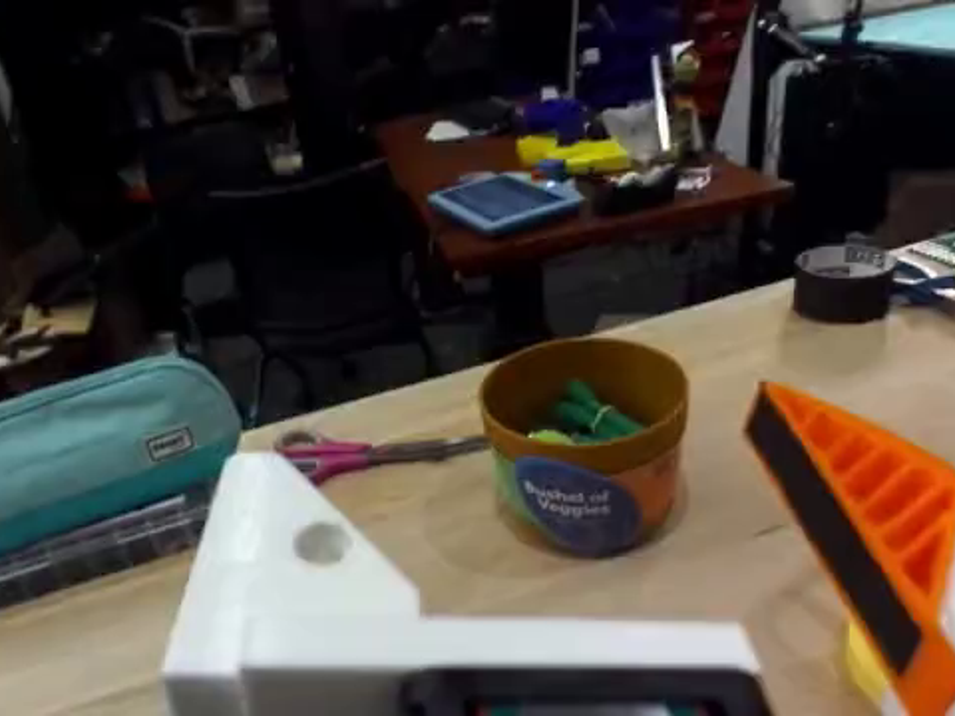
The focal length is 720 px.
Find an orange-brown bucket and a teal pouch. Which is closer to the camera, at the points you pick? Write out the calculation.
Orange-brown bucket: at (585, 494), depth ~ 44.5 cm
Teal pouch: at (24, 468), depth ~ 52.0 cm
Depths: 44.5 < 52.0
Answer: orange-brown bucket
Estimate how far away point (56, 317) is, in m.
3.03
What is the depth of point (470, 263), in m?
1.34
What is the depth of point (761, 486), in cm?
51.5
